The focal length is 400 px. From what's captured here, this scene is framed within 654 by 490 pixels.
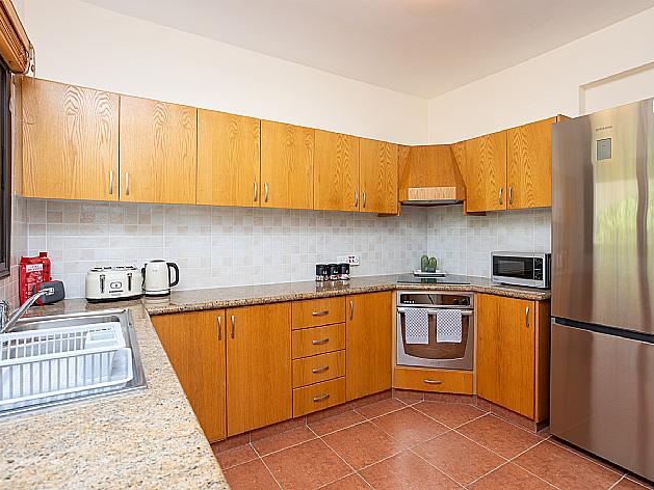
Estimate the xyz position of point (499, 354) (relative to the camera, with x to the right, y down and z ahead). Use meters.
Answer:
(1.22, 0.78, 2.81)

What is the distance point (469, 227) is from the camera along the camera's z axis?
3705mm

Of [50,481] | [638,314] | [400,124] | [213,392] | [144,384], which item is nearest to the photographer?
[50,481]

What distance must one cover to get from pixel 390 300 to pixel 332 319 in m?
0.55

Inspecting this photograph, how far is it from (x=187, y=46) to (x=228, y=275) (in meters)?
1.65

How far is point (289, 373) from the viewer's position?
8.74ft

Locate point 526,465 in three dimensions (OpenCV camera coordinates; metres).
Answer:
(1.12, 1.24, 2.23)

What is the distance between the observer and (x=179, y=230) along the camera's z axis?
9.34 feet

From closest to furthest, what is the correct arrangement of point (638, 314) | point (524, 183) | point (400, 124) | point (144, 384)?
point (144, 384), point (638, 314), point (524, 183), point (400, 124)

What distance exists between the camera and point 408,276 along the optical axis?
3693 millimetres

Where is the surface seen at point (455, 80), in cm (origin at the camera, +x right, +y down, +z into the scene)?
(117, -150, 362)

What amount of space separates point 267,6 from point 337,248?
191 centimetres

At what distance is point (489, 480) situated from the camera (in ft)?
6.87

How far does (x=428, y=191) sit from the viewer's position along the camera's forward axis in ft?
11.0

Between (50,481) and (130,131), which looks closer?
(50,481)

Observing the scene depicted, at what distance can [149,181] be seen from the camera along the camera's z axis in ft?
7.93

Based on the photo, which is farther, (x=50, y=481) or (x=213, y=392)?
(x=213, y=392)

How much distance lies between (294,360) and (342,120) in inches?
82.8

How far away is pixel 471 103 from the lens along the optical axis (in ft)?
12.1

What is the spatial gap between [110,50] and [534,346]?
331 cm

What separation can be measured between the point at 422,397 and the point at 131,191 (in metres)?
2.53

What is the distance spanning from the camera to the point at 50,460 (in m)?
0.75

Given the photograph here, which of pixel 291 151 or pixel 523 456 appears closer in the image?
pixel 523 456
